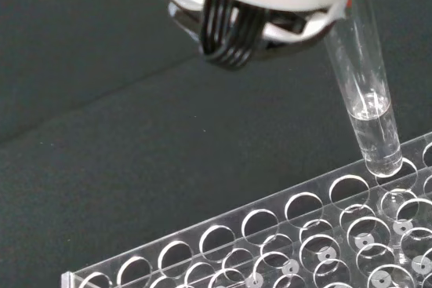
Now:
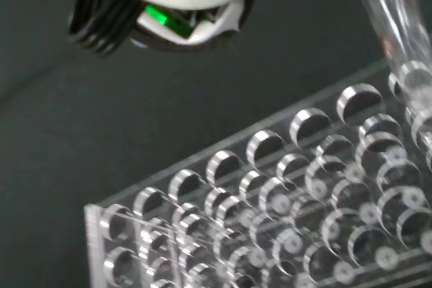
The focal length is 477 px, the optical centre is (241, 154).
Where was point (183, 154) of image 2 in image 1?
[152, 230]
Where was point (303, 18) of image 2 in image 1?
[275, 114]
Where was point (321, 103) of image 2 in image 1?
[311, 186]
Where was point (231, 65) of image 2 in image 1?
[206, 149]
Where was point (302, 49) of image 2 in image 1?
[274, 140]
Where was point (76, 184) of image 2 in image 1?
[28, 256]
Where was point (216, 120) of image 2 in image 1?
[189, 199]
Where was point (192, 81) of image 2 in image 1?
[165, 160]
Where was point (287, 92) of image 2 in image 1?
[260, 177]
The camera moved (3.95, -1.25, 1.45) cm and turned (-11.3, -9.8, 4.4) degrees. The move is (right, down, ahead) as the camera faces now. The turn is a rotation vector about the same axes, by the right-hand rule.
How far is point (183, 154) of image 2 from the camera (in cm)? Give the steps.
Same point in image 1: (152, 230)
Lens distortion: small
Corrected for the turn = (152, 230) rotated by (11.3, 9.8, -4.4) degrees = (238, 138)
Disparity in x = 238 - 183 = 55 px
Pixels from centre = 238 - 241 = -3 px
Depth = (focal length · move right - pixels from centre · move ahead) / disparity = (477 · 3.95 - (-3) · 1.45) / 55 = (1884.15 - (-4.35)) / 55 = 1888.5 / 55 = 34.3 cm
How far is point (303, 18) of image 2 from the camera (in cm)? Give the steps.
Same point in image 1: (275, 114)
Lens distortion: small
Corrected for the turn = (275, 114) rotated by (11.3, 9.8, -4.4) degrees = (355, 8)
Disparity in x = 355 - 303 = 52 px
Pixels from centre = 355 - 241 = 114 px
Depth = (focal length · move right - pixels from centre · move ahead) / disparity = (477 · 3.95 - 114 · 1.45) / 52 = (1884.15 - 165.3) / 52 = 1718.85 / 52 = 33.1 cm
